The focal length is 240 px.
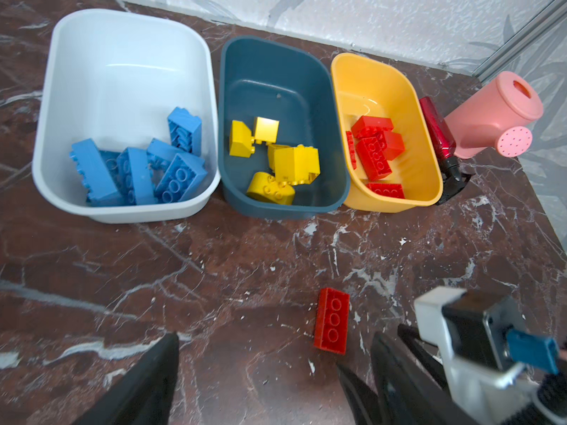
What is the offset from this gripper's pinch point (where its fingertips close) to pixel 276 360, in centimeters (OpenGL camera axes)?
(-0.4, -10.5, -17.5)

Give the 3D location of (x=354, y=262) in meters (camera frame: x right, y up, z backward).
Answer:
(0.100, -0.066, -0.344)

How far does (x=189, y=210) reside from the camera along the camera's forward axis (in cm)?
24.6

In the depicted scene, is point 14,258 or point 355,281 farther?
point 355,281

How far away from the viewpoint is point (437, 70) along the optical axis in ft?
1.96

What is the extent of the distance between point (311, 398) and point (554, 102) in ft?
2.57

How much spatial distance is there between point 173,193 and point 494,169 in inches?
25.10

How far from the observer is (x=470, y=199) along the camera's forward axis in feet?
1.54

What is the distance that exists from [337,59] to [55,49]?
35.5cm

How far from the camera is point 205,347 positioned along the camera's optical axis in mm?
251

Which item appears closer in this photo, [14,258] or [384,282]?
[14,258]

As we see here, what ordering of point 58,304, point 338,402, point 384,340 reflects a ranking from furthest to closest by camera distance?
point 338,402 > point 58,304 > point 384,340

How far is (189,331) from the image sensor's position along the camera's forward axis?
251mm

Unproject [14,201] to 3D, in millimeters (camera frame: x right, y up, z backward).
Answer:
(-283, 11, -238)

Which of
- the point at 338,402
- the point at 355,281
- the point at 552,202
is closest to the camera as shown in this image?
the point at 338,402

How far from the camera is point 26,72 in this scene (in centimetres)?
28.5

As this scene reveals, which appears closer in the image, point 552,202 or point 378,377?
point 378,377

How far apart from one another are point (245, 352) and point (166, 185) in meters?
0.20

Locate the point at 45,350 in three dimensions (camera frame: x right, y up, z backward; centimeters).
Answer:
(-21.8, -11.9, -21.0)

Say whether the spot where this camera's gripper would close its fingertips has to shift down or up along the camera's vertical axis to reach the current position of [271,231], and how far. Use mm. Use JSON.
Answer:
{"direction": "up", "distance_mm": 27}

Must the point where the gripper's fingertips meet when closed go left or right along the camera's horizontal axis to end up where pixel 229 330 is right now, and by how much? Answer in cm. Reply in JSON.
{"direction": "left", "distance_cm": 5.6}

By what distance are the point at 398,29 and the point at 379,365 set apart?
2.196ft

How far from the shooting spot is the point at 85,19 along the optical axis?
0.27m

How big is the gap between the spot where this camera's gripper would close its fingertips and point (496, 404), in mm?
144

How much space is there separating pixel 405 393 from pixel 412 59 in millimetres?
739

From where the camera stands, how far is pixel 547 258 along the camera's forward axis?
482mm

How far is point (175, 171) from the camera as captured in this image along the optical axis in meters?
0.26
